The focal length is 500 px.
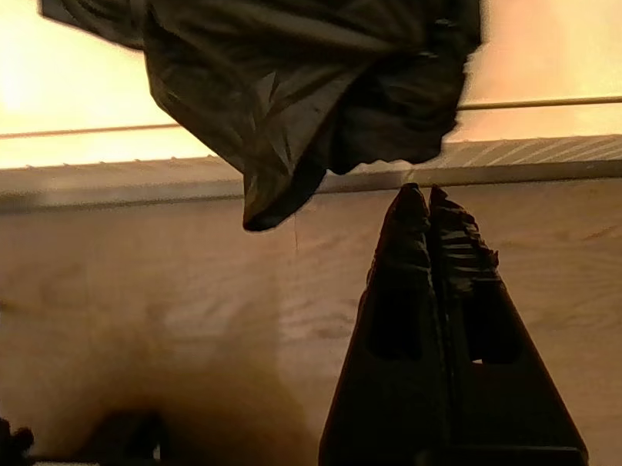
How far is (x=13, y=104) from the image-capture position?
11.73 inches

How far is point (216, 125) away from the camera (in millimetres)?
224

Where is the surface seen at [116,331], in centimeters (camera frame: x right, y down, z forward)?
(-29.2, 15.1, 80.2)

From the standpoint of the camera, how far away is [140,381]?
2.614ft

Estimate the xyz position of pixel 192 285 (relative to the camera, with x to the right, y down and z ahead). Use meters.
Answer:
(-0.175, 0.080, 0.782)

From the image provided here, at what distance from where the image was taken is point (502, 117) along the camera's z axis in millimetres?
279

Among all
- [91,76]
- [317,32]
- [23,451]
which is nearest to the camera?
[317,32]

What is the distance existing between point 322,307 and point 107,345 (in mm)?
336

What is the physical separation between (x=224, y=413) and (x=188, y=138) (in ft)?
1.91

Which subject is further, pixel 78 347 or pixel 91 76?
pixel 78 347

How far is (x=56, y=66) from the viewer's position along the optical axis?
0.966 feet

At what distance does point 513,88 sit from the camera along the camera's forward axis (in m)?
0.28

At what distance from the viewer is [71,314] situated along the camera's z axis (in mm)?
812

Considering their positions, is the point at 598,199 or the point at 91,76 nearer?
the point at 91,76

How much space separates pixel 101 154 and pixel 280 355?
52.0cm

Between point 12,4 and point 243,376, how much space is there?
59.1cm

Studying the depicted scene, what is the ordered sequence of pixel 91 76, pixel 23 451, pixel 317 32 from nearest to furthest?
pixel 317 32 → pixel 91 76 → pixel 23 451

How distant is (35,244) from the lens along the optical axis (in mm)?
822

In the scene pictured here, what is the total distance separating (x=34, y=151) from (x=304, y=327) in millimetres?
512

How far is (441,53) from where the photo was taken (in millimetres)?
206

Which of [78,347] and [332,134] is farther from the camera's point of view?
[78,347]

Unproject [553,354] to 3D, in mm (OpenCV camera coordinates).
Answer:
(362, 182, 696)

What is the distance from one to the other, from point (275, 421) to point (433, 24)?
2.213 ft
